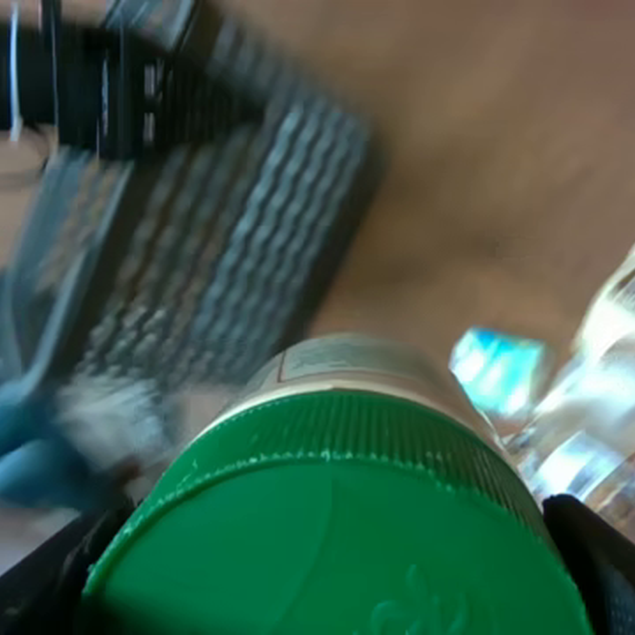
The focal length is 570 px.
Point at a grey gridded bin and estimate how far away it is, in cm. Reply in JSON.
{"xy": [180, 249], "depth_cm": 54.6}
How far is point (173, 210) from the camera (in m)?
0.525
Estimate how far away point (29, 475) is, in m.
0.413
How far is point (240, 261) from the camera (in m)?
0.593
